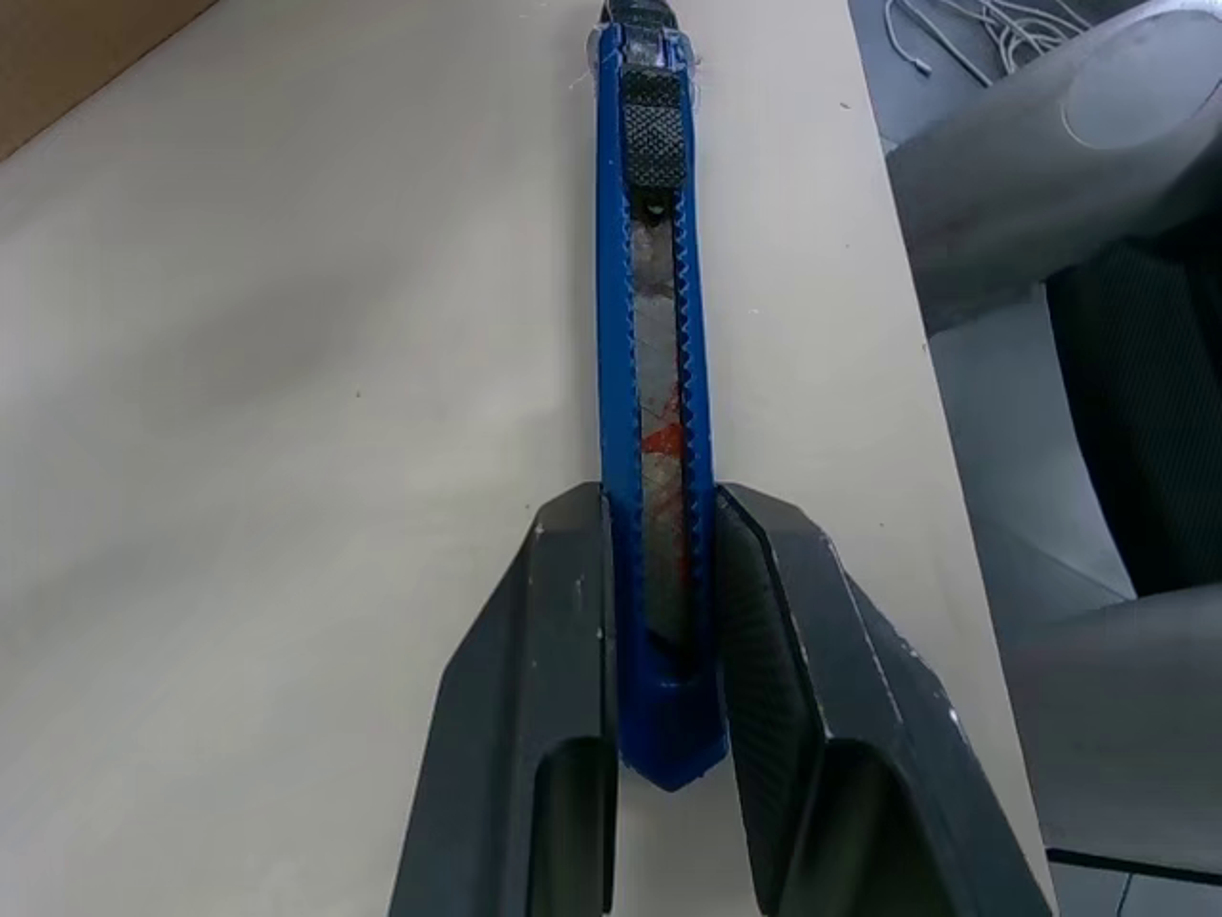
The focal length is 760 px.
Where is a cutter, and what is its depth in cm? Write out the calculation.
Position in the image: (650, 383)
Opposite edges: (599, 397), (707, 391)
Size in the image = √((707 − 599)² + (397 − 391)²) = 108 px
Real size ≈ 1.5 cm
Depth = focal length × real size ÷ size in the image = 760 × 1.5 ÷ 108 = 10.6 cm
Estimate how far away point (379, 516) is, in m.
0.100
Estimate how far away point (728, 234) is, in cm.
12.3
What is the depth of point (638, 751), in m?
0.086
